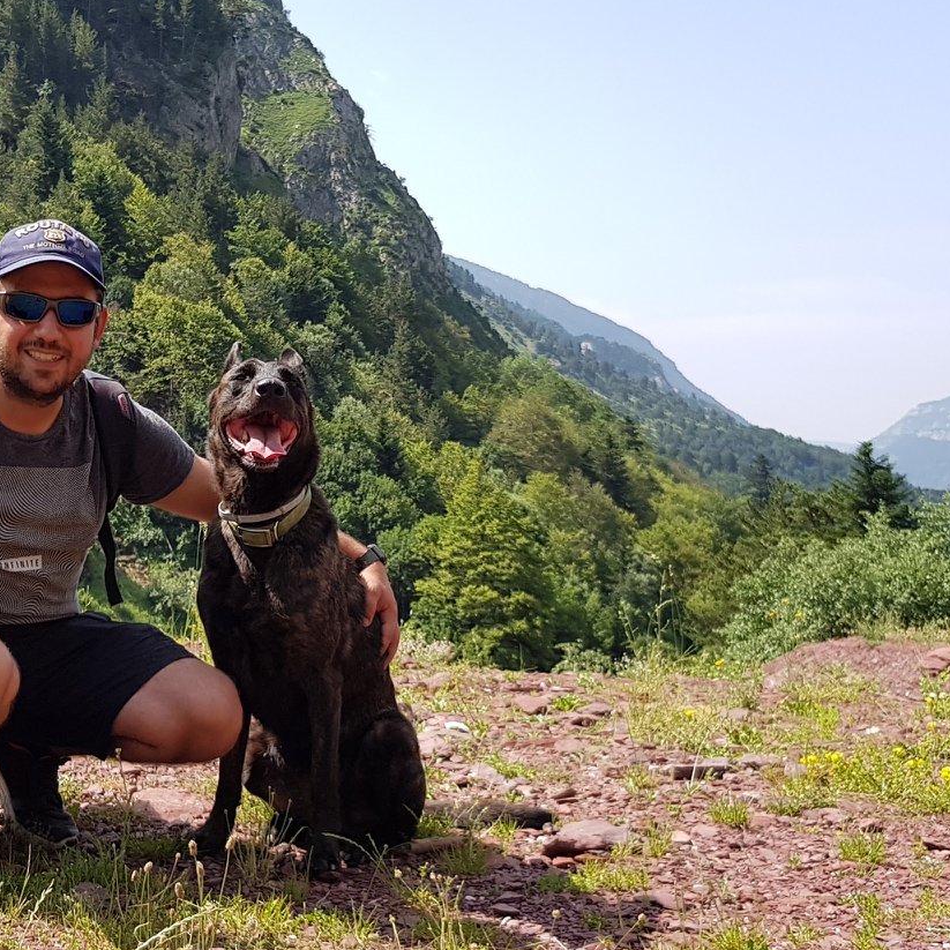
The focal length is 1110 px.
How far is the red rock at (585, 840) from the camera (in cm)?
455.9
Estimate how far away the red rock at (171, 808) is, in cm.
478.1
